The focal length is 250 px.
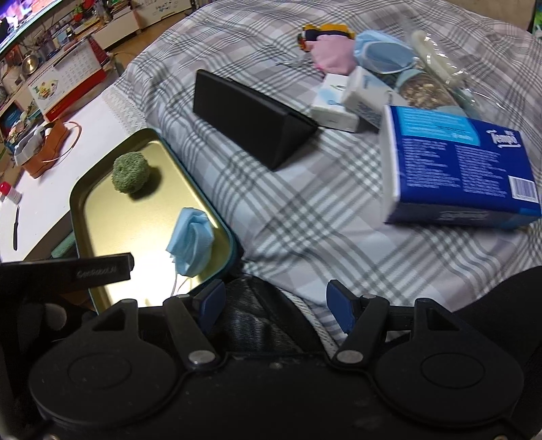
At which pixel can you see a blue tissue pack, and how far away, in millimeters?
(454, 162), 154 millimeters

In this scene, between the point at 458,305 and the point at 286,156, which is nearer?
the point at 458,305

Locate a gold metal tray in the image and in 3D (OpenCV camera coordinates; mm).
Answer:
(101, 210), at (-286, -21, 339)

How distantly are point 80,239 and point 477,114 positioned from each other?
565 millimetres

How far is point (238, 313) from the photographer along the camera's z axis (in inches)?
8.64

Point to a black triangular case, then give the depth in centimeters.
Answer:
[250,118], 23.5 centimeters

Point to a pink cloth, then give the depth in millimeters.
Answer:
(333, 56), 266 millimeters

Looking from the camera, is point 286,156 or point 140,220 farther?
point 140,220

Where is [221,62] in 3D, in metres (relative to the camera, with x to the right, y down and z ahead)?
(-0.095, -0.267, 0.354)

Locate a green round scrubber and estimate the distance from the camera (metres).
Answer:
(130, 172), 0.308 metres

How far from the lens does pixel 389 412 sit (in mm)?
37

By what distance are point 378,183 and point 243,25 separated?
0.44 metres

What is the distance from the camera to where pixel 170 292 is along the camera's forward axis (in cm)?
27.4

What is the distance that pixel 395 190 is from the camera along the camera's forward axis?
0.530 feet

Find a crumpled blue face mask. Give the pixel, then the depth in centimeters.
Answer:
(191,242), 26.0 centimeters

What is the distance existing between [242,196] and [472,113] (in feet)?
0.95

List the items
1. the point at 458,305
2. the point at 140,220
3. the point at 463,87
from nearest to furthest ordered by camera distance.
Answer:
1. the point at 458,305
2. the point at 463,87
3. the point at 140,220

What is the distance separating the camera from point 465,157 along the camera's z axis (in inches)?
6.03

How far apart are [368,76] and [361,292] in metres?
0.21

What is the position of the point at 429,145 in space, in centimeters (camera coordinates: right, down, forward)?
(11.6, -5.9, 16.3)

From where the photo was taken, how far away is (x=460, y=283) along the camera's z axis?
0.17 meters

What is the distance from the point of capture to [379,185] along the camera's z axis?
0.22 meters

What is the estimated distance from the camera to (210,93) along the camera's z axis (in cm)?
26.3
